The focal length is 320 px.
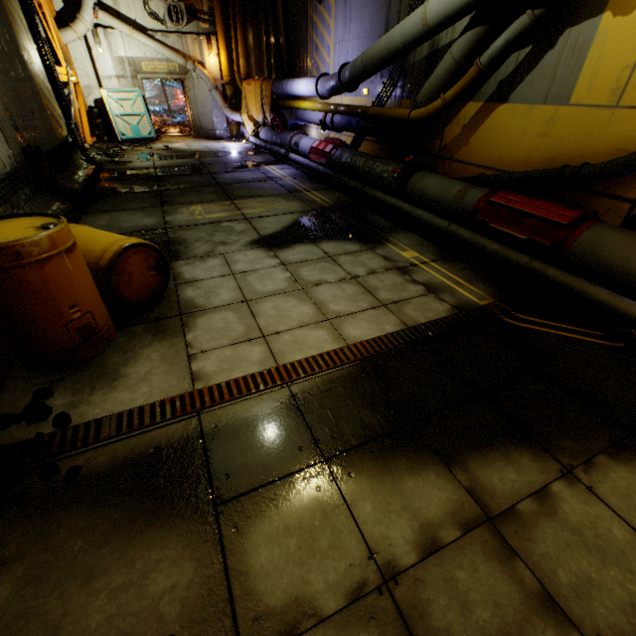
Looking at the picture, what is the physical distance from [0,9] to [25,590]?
10.8 meters

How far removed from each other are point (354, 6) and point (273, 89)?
14.4 ft

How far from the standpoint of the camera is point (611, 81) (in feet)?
14.1

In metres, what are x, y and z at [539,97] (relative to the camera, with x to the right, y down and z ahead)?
(3.57, -3.55, 5.13)

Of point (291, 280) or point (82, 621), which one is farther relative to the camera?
point (291, 280)

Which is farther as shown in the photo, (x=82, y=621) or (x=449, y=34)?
(x=449, y=34)

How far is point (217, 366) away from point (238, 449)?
92cm

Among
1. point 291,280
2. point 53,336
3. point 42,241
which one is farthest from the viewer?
point 291,280

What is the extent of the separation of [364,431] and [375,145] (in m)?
9.10

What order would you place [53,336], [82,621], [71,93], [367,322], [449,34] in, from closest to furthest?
[82,621]
[53,336]
[367,322]
[449,34]
[71,93]

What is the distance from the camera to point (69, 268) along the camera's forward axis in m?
2.63

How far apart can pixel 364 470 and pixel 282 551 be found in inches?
27.3

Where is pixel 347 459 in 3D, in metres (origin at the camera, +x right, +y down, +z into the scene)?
(0.21, 0.99, 2.23)

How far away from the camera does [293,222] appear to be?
6.23 metres

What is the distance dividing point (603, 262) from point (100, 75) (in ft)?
61.5

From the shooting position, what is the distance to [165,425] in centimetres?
244

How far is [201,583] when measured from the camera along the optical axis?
5.45 feet

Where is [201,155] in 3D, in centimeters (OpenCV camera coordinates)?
(-452, -628, 1230)

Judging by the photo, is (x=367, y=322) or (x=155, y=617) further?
(x=367, y=322)

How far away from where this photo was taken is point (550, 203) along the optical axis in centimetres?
445

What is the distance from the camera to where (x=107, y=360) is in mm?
3014

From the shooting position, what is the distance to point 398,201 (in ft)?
21.0

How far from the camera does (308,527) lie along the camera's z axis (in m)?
1.88
